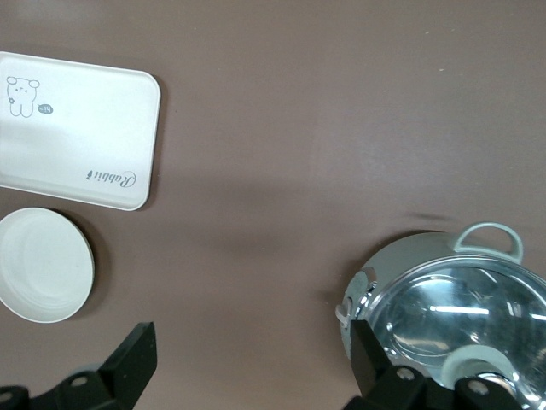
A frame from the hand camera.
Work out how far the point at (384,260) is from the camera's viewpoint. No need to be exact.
around 17 inches

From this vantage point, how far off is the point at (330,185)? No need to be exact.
around 20 inches

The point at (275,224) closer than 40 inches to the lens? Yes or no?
yes

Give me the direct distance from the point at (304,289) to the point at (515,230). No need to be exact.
around 12 inches

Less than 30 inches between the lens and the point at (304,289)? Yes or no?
yes

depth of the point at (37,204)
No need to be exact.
around 22 inches

